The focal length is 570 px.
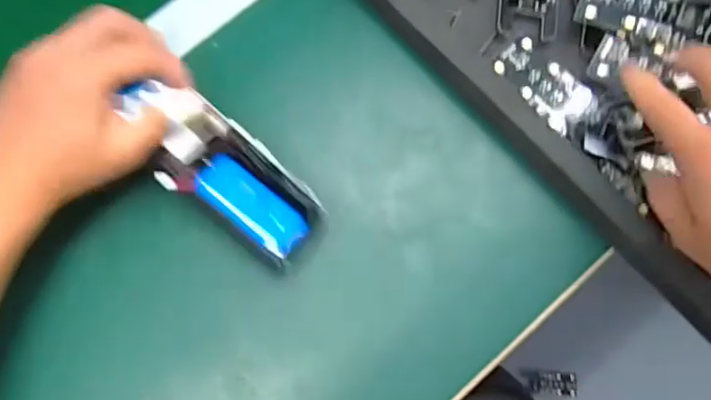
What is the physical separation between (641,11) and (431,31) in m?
0.14

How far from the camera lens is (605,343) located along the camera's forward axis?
101.8 cm

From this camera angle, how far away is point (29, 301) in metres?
0.35

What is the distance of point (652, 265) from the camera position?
0.36 m

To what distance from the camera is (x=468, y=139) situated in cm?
39.2

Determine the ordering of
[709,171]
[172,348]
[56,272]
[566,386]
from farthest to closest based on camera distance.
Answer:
1. [566,386]
2. [172,348]
3. [56,272]
4. [709,171]

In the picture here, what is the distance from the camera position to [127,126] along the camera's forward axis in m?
0.33

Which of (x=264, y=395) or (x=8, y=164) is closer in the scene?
(x=8, y=164)

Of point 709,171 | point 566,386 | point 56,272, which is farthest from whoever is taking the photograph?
point 566,386

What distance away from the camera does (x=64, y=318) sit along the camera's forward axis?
0.36 metres

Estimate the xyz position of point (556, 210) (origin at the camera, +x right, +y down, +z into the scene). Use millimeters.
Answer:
(135, 7, 388)

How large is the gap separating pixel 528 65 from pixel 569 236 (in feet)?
0.39

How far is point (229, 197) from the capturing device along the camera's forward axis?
1.172ft

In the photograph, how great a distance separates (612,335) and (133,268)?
89.8 cm

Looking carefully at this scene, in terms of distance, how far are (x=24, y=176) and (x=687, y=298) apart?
395 millimetres

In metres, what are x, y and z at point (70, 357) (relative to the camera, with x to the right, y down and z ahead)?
(-0.184, 0.101, 0.363)

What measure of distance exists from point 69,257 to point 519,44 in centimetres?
32.8

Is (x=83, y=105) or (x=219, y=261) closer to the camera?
(x=83, y=105)

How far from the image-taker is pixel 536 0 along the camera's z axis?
15.94 inches

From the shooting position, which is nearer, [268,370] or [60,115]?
[60,115]

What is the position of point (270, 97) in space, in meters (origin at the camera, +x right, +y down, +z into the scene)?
(-0.059, -0.071, 0.400)

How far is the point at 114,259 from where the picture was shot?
367 mm

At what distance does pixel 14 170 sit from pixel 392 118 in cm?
23.3
